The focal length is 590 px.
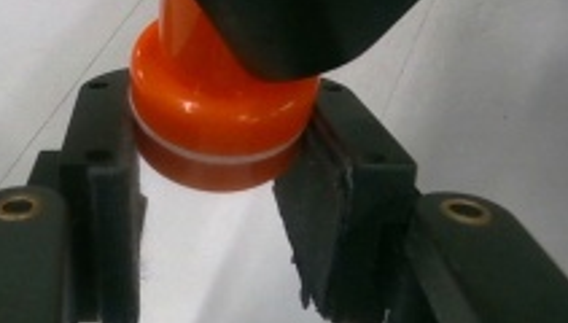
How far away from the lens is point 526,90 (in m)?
0.199

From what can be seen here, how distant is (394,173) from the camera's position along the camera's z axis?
8.2 cm

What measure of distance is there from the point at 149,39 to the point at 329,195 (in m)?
0.034

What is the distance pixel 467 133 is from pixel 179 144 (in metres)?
0.130

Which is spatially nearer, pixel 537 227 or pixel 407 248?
pixel 407 248

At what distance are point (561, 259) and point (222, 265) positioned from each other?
88 millimetres

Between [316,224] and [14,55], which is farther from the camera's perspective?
[14,55]

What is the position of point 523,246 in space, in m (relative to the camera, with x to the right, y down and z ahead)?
(0.028, 0.010, 0.077)

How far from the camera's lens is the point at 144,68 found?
0.077 meters

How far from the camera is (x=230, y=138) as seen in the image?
0.075 metres

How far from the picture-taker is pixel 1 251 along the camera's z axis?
59 mm

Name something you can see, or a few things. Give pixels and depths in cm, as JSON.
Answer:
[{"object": "orange stamp", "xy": [211, 98], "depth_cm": 7.4}]

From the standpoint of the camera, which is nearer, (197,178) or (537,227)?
(197,178)

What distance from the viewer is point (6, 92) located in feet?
0.589

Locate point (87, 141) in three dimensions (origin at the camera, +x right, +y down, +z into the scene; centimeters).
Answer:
(-2.6, -0.3, 7.5)

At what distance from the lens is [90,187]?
69 millimetres

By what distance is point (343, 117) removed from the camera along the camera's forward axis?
9.3cm
